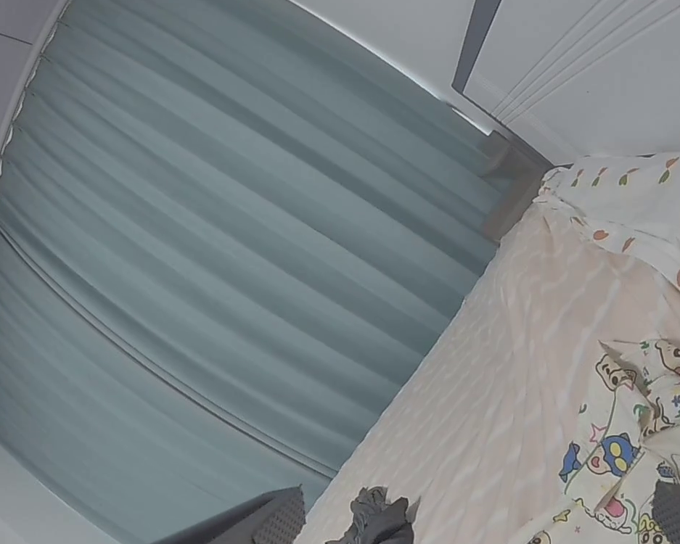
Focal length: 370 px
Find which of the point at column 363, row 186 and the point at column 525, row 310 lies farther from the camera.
the point at column 363, row 186
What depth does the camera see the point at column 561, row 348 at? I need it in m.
0.39 m
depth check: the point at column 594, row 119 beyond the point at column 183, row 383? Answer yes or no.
no
